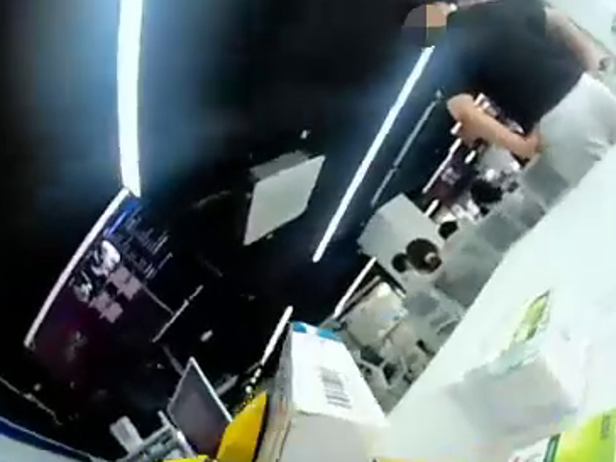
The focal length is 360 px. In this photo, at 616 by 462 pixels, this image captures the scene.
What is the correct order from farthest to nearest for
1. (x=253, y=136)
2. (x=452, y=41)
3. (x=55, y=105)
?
(x=253, y=136), (x=55, y=105), (x=452, y=41)

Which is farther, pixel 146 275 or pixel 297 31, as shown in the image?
pixel 297 31

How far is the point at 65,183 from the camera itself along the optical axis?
6.649 ft

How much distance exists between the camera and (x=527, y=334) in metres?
0.240

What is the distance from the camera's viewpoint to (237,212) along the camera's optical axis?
12.091 feet

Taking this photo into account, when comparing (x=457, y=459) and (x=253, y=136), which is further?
(x=253, y=136)

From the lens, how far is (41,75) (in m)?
1.462

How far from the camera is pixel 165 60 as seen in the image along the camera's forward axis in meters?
2.054

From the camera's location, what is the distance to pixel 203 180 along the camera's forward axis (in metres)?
3.100

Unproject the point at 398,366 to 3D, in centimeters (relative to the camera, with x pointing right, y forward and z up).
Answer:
(103.1, 369.8, -147.2)

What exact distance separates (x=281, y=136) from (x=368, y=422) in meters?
3.454

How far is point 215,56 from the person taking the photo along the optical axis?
2320 millimetres

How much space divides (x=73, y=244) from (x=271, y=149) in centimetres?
199.4

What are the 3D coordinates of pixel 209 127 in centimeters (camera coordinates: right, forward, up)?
(-77.5, 274.6, 85.8)

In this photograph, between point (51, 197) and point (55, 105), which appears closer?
point (55, 105)

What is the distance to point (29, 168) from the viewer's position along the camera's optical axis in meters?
1.749

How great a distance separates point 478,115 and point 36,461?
3.939 metres

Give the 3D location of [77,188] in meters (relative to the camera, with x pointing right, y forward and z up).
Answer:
(-1.588, 2.127, 0.372)

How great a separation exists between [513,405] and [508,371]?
3.2 centimetres

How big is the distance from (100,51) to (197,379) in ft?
6.291

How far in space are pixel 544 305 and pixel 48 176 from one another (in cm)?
254.4

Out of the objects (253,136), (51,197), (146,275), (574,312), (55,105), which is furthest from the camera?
(253,136)

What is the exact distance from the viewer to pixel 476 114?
1154 millimetres
